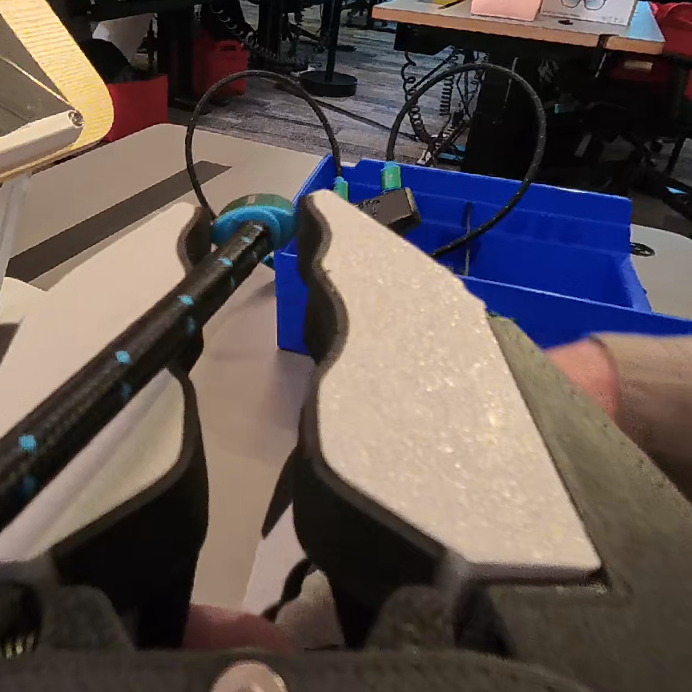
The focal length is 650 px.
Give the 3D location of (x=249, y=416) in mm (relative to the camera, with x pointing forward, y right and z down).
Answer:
(460, -73, 46)

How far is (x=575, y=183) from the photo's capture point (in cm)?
290.2

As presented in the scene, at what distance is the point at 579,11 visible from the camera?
1.902m

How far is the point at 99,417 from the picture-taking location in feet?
0.238

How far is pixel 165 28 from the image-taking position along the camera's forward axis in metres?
3.111

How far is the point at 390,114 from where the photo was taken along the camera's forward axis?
369.4 centimetres

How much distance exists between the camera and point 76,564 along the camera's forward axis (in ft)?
0.209

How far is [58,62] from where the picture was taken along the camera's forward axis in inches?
17.39

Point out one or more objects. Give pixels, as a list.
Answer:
- braided black cable (24, 446)

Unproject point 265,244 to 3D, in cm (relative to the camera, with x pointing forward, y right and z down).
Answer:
(11.4, -1.6, -1.9)

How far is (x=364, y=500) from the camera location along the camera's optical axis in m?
0.072
